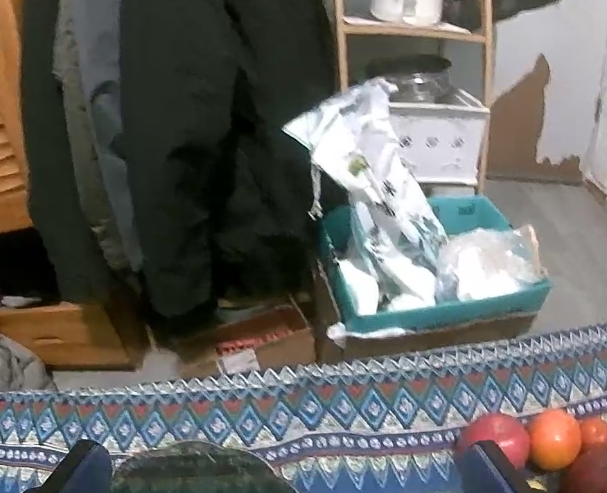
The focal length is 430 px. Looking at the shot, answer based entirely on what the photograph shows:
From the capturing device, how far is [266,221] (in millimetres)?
682

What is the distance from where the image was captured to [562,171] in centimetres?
167.8

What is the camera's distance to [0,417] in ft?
1.317

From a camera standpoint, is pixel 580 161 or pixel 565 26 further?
pixel 580 161

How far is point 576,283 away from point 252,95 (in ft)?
3.735

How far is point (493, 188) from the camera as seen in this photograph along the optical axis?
1.632 m

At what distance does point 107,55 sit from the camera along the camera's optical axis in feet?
1.552

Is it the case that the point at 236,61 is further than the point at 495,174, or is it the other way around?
the point at 495,174

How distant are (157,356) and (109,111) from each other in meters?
0.641

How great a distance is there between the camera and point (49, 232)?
597mm

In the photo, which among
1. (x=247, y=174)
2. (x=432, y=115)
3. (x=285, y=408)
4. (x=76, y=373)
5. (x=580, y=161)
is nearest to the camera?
(x=285, y=408)

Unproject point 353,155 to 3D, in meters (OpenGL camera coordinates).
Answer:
(0.067, 0.125, -0.568)

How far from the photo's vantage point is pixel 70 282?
2.072ft

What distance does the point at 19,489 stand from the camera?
337 mm

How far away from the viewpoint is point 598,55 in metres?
1.354

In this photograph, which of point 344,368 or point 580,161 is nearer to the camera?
point 344,368

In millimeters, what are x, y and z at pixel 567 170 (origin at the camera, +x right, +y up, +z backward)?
(1206, 399, -1675)

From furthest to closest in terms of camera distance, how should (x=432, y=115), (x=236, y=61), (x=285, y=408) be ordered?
(x=432, y=115)
(x=236, y=61)
(x=285, y=408)

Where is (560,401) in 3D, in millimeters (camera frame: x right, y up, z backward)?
(314, -172, -420)

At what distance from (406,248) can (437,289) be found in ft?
0.267

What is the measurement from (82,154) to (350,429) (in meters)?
0.493

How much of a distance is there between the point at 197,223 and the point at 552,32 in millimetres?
1596

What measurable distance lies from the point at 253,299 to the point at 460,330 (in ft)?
1.533
